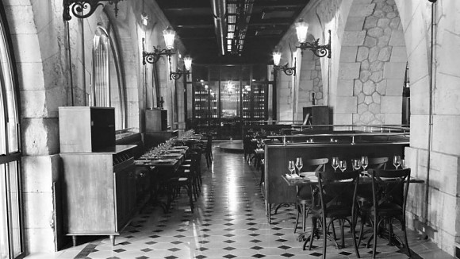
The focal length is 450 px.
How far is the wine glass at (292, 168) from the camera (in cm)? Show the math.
Edge pixels: (290, 160), (292, 174)
Actual size ≈ 17.2 cm
Size in the image = √((292 − 290)² + (174 − 160)²) = 14 px
Distance = focal length × actual size / size in the image = 450 × 17.2 / 14 = 552.9 cm
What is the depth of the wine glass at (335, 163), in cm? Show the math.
Edge pixels: (335, 157), (335, 171)
Actual size ≈ 17.4 cm
Size in the image = 171 − 157 = 14 px
Distance = focal length × actual size / size in the image = 450 × 17.4 / 14 = 559.3 cm
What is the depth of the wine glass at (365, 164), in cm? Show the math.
Edge pixels: (364, 156), (365, 170)
Actual size ≈ 17.0 cm
Size in the image = √((365 − 364)² + (170 − 156)²) = 14 px
Distance = focal length × actual size / size in the image = 450 × 17.0 / 14 = 546.4 cm
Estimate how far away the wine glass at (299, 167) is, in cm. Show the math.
Edge pixels: (299, 157), (299, 176)
Actual size ≈ 23.6 cm
Size in the image = 176 − 157 = 19 px
Distance = focal length × actual size / size in the image = 450 × 23.6 / 19 = 558.9 cm
